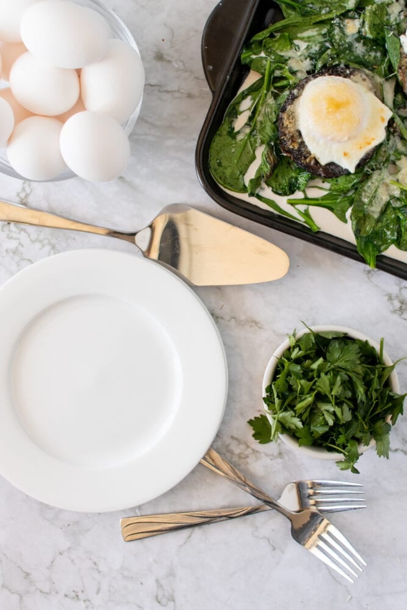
larger_object the silver fork near x=288, y=499 vs the fork handle near x=180, y=521 ... silver fork
the egg yolk span across (millimeters) ... 43
required jaw opening for the portobello mushroom cap near x=295, y=135 (millimeters) ... 79
